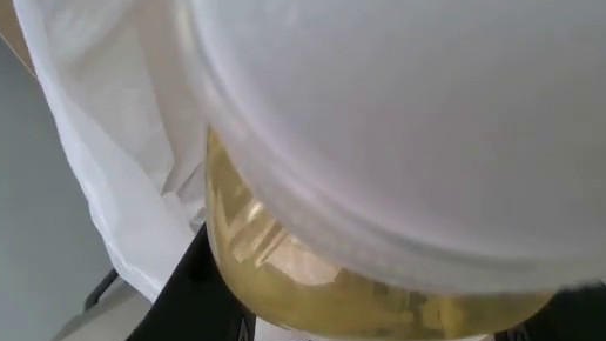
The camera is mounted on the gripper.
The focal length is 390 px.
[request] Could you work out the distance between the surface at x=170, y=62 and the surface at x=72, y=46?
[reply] 4.4 centimetres
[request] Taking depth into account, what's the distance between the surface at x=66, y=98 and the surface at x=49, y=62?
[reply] 1.5 centimetres
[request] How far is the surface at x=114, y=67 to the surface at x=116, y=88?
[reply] 1.0 centimetres
